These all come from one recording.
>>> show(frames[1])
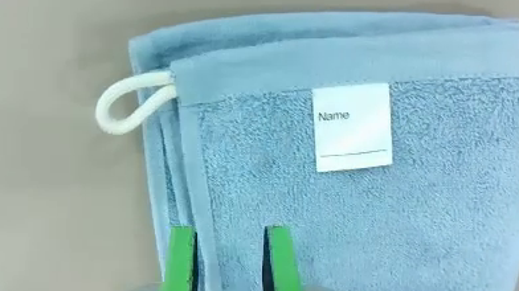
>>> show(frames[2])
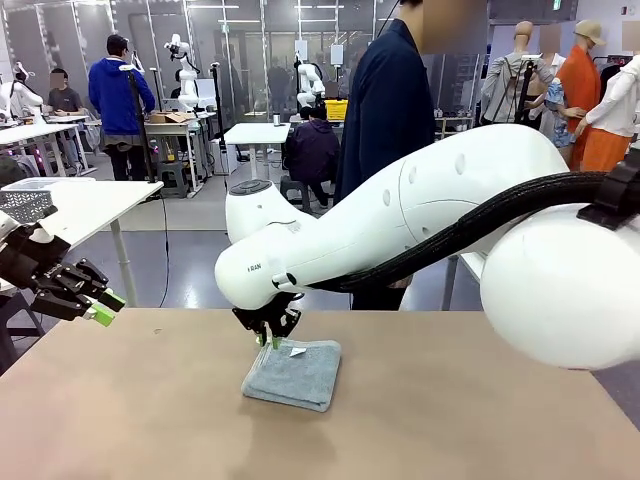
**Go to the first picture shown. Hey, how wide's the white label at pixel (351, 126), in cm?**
approx. 3.1 cm

